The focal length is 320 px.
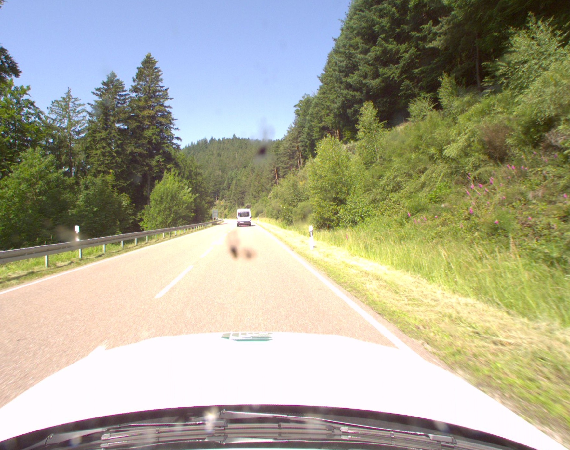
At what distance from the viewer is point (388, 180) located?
18503 mm

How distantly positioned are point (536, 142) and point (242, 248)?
11156 mm

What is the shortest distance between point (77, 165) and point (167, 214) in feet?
58.6

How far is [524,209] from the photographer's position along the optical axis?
30.1 feet

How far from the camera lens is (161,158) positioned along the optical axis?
1852 inches

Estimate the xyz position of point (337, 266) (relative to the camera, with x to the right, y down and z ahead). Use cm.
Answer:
(145, 118, 959)

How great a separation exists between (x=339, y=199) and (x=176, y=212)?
26845 millimetres

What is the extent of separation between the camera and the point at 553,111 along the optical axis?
10.0 m

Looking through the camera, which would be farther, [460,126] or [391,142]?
[391,142]

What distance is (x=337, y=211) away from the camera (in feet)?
71.0

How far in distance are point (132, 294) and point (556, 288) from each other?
7.50m

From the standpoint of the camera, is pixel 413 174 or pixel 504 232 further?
pixel 413 174

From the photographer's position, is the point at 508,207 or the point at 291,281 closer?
the point at 291,281

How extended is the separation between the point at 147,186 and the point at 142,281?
150 ft

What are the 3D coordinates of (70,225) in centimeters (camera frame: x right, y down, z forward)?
(-1321, 3, 1774)

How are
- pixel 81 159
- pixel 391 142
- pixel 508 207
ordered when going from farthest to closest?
pixel 81 159
pixel 391 142
pixel 508 207

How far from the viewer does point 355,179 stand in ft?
69.6

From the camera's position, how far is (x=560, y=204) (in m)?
7.90

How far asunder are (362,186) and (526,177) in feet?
35.5

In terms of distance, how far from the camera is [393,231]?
13.8 meters

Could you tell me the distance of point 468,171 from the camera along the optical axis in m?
14.3

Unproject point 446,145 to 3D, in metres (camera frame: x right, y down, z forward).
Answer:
(7.60, -3.82, 16.28)

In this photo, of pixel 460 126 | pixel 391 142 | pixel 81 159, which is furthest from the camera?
pixel 81 159
